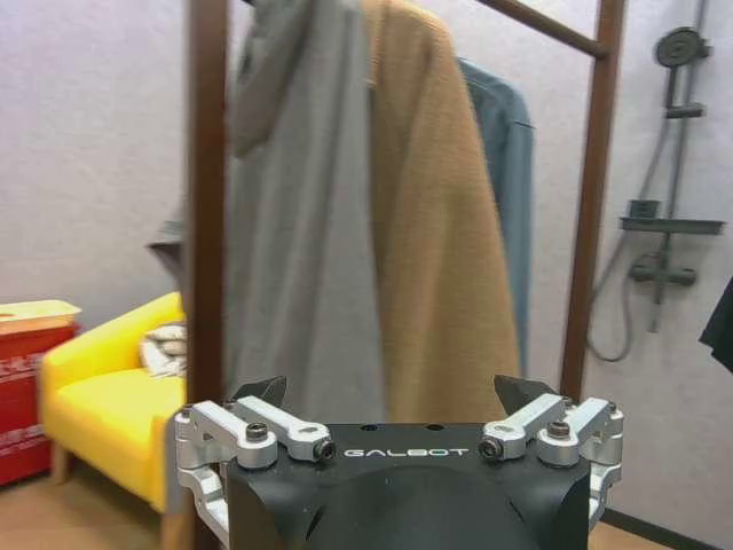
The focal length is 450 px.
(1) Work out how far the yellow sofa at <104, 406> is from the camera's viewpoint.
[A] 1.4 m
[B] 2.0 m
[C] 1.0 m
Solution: [A]
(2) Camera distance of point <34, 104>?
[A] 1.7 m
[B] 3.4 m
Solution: [A]
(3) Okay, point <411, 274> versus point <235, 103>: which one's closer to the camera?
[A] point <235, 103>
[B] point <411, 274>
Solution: [B]
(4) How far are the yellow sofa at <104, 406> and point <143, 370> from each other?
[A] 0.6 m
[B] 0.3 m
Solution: [B]
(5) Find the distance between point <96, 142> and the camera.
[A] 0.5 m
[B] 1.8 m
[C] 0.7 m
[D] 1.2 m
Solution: [B]
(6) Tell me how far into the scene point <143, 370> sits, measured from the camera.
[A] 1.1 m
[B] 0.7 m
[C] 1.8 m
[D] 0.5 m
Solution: [C]
